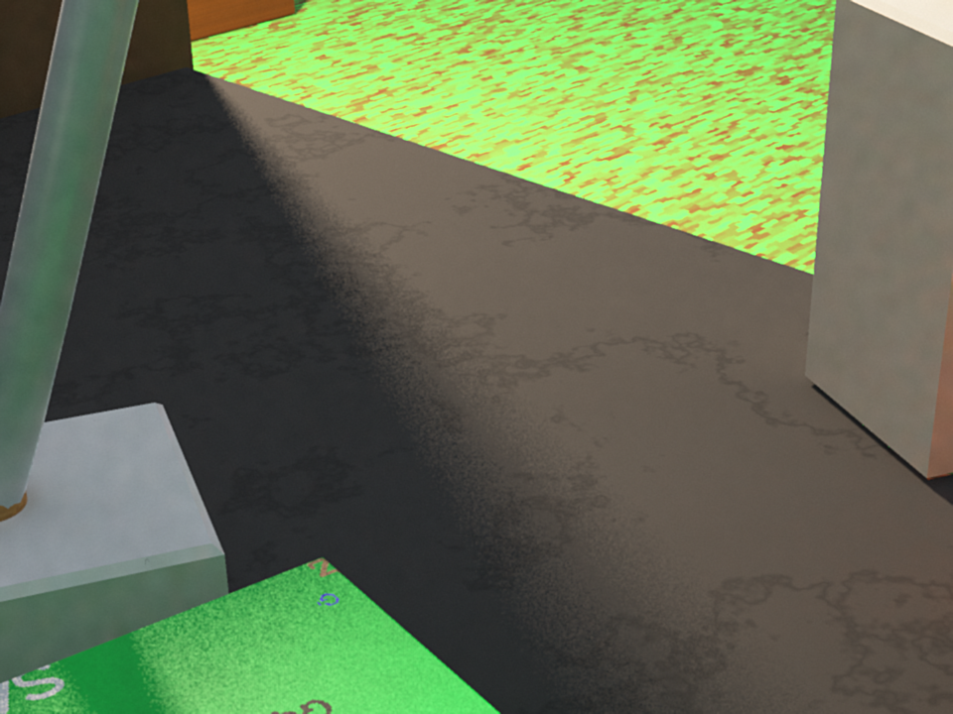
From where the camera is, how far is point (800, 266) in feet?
6.52

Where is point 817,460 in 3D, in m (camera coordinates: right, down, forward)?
(0.084, 0.026, 0.410)

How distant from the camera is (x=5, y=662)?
0.33 meters

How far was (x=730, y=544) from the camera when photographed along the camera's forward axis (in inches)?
14.84

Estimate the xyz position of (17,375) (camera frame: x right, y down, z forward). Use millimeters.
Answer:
(-89, 4, 321)

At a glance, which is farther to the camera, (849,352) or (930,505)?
(849,352)

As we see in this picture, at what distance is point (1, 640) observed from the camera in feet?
1.06

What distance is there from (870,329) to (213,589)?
6.98 inches

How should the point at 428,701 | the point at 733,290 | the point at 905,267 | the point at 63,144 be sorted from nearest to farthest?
1. the point at 428,701
2. the point at 63,144
3. the point at 905,267
4. the point at 733,290

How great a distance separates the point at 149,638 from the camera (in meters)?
0.28

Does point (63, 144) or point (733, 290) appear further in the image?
point (733, 290)

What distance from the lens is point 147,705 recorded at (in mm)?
267

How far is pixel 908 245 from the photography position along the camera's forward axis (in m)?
0.39

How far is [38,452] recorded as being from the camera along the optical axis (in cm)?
36.5

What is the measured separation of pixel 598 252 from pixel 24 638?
0.26m

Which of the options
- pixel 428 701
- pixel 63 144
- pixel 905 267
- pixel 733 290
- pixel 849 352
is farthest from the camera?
pixel 733 290

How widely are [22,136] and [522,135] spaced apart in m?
1.82

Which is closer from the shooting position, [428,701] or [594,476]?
[428,701]

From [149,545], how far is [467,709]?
9.4 centimetres

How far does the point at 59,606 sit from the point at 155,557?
21mm

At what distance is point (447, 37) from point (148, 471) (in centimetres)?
259.2

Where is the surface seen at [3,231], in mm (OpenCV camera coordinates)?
(-158, -42, 551)

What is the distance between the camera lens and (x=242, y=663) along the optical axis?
0.908 feet
